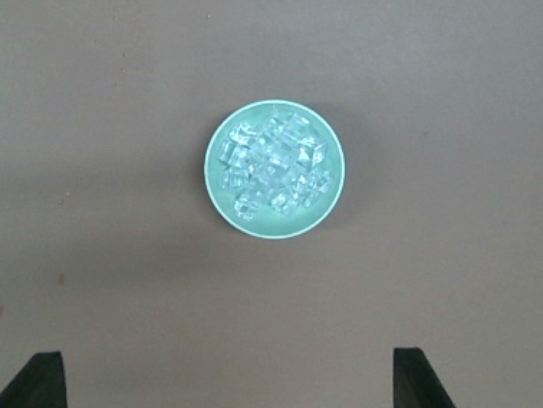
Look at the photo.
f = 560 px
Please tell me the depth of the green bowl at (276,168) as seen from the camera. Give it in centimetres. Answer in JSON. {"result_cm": 55.8}
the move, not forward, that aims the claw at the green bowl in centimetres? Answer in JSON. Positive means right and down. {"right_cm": 2.5, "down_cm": -0.2}
